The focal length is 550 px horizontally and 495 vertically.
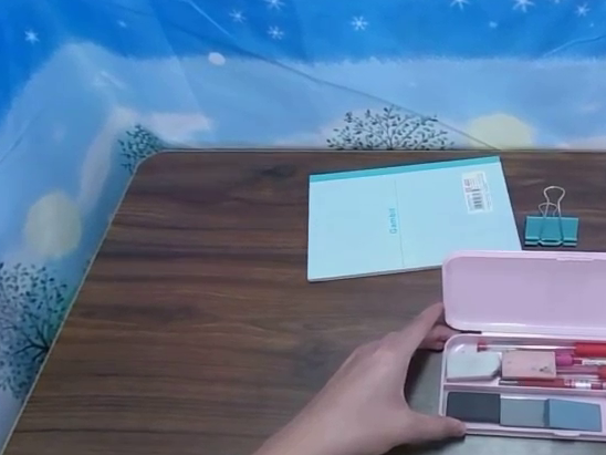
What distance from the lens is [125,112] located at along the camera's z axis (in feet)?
2.422

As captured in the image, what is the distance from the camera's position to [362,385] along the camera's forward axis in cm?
37.6

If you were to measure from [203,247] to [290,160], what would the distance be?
14.7cm

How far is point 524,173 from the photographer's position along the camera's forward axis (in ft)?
1.867

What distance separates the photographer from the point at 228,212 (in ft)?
2.039

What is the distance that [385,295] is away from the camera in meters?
0.521

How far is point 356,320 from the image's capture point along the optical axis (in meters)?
0.513

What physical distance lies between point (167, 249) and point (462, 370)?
329mm

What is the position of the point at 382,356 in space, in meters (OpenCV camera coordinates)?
(0.056, 0.103, 0.391)

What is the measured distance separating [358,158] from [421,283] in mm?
192

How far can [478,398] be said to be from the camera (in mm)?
428

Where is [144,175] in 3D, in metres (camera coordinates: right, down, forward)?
(-0.173, -0.064, 0.702)

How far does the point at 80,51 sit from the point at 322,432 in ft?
1.706

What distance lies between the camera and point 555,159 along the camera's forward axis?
1.881ft

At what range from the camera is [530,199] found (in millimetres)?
543

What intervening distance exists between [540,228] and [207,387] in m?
0.345

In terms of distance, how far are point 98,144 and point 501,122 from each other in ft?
1.487

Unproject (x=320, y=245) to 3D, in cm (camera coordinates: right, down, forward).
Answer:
(1.8, 2.0, 56.0)
